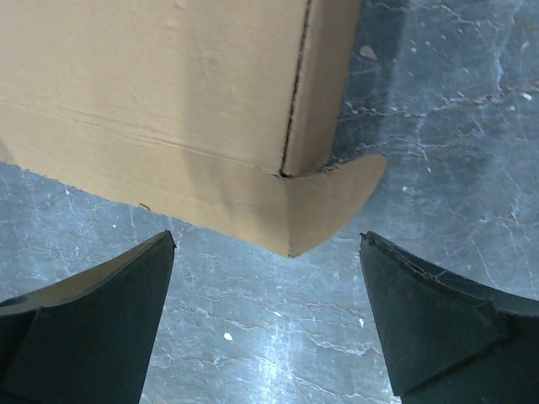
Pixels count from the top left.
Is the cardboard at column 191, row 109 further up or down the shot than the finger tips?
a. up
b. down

a

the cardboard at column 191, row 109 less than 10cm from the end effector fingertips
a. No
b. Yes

b

